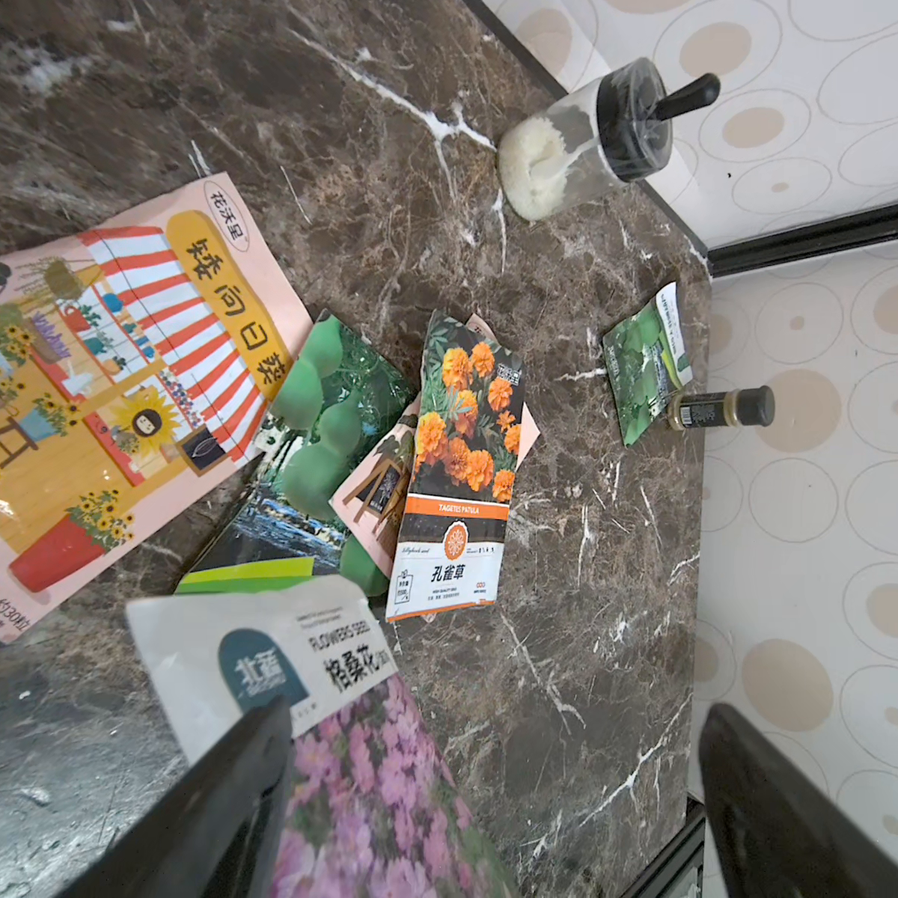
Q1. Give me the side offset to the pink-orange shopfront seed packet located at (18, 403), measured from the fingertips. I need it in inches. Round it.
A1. Roughly 7 in to the left for the pink-orange shopfront seed packet located at (18, 403).

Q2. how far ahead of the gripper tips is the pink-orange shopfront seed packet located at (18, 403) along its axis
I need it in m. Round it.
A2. I'd say 0.11 m.

